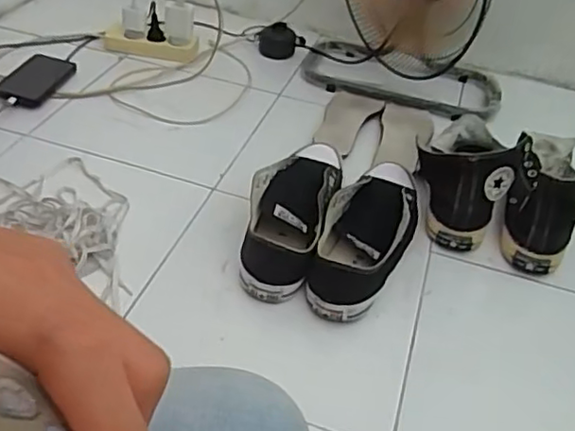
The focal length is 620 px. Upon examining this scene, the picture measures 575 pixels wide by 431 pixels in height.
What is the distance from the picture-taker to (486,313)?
739mm

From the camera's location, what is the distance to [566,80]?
1213 mm

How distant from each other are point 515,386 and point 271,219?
0.329 m

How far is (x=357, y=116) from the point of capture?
3.309 ft

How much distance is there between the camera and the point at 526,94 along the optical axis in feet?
3.712

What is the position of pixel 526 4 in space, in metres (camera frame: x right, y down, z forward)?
(0.452, -0.401, 1.193)

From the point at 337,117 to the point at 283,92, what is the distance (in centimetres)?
11.6

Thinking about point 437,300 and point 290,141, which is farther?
point 290,141

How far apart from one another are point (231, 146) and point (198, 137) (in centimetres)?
5.8

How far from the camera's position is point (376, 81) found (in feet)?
3.586

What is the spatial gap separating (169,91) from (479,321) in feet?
2.050

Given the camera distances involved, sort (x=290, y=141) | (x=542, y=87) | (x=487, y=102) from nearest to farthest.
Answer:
1. (x=290, y=141)
2. (x=487, y=102)
3. (x=542, y=87)

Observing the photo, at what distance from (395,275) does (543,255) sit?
0.181 metres

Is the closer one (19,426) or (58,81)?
(19,426)

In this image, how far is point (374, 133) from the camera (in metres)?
1.004

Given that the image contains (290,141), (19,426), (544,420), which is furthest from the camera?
(290,141)

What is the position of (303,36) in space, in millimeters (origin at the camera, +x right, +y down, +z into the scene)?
(31, -358, 1237)

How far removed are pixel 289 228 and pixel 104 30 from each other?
0.643 metres

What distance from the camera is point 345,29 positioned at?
4.001 ft

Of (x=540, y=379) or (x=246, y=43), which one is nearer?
(x=540, y=379)

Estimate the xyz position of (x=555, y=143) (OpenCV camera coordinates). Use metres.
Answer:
(0.387, -0.105, 0.911)

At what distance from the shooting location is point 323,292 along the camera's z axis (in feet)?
2.185

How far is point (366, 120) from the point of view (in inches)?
40.46
